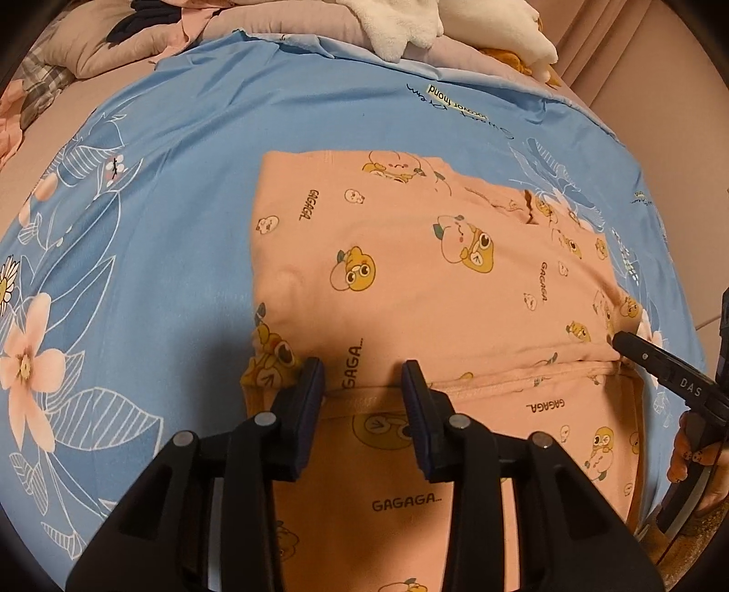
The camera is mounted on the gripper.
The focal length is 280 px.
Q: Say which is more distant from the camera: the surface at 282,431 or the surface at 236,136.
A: surface at 236,136
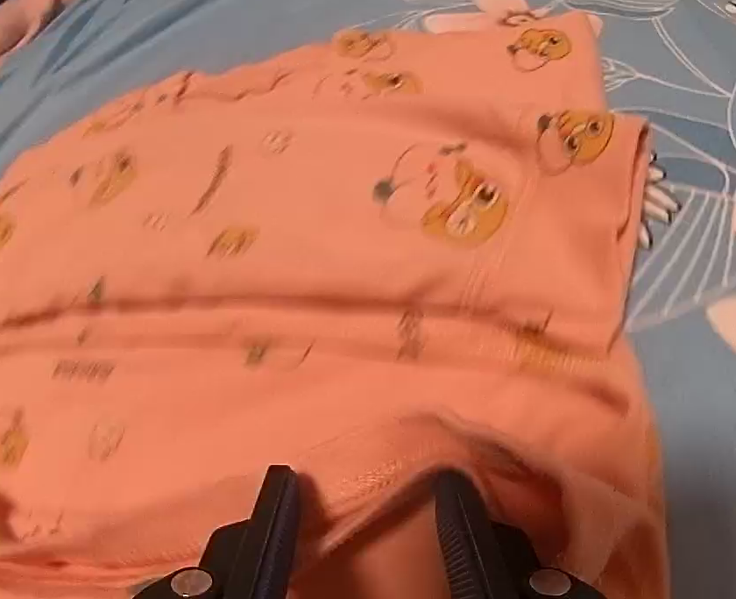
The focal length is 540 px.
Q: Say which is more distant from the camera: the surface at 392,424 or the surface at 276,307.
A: surface at 276,307
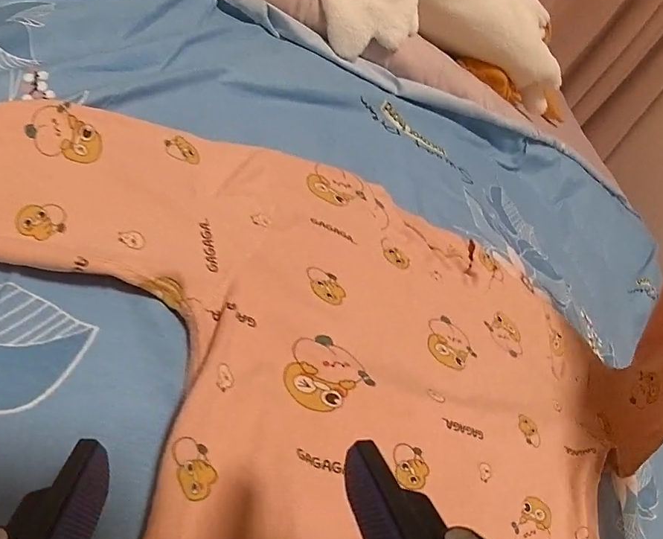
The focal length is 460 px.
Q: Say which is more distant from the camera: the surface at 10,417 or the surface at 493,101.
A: surface at 493,101
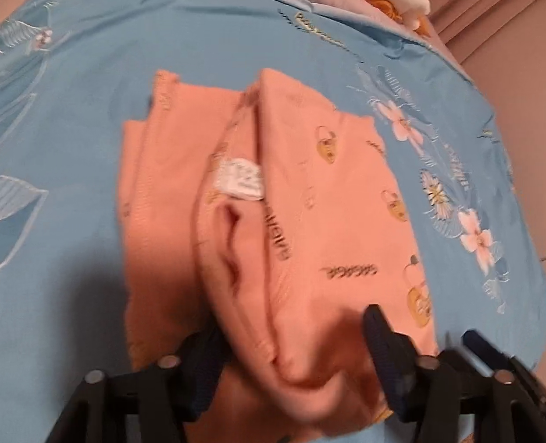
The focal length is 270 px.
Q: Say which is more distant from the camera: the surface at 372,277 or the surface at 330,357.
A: surface at 372,277
